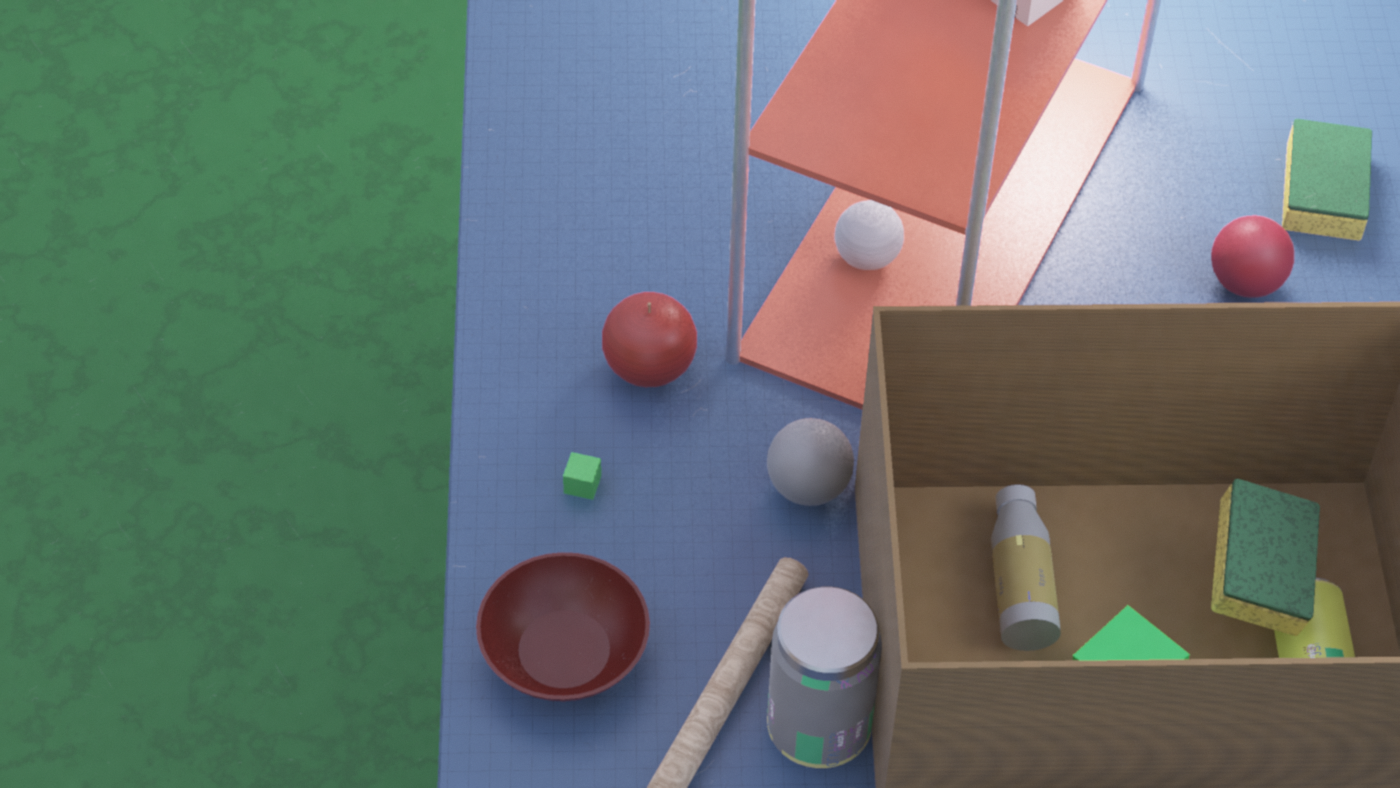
[request] Quick check: how far is the sponge at (1327,179) from the ball at (810,461)? Tell me briefly.
[reply] About 0.54 m apart.
[request] Say whether the sponge at (1327,179) is located less than 1.7 m from the camera that shot this. (yes/no)
[reply] no
[request] Need depth of the spot at (1034,754) from the camera. Answer in a sentence.
[reply] Its depth is about 1.82 m.
[request] Less than 5 m between the lens and the ball at (810,461)? (yes/no)
[reply] yes
[request] Between the jar at (823,677) and the bottle at (1023,572), what's the distance? Answer in a sentence.
[reply] It comes to 0.22 m.
